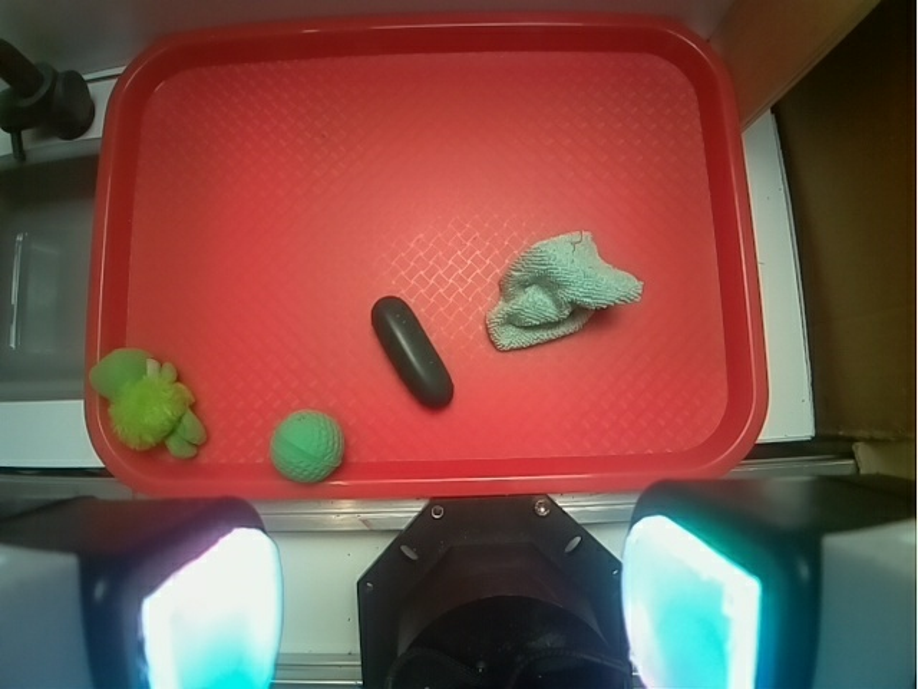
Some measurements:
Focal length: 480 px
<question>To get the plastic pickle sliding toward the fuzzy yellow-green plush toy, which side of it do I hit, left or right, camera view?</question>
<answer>Right</answer>
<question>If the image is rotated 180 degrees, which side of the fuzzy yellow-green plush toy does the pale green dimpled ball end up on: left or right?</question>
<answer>Left</answer>
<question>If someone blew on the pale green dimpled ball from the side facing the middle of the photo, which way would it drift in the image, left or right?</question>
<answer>Left</answer>
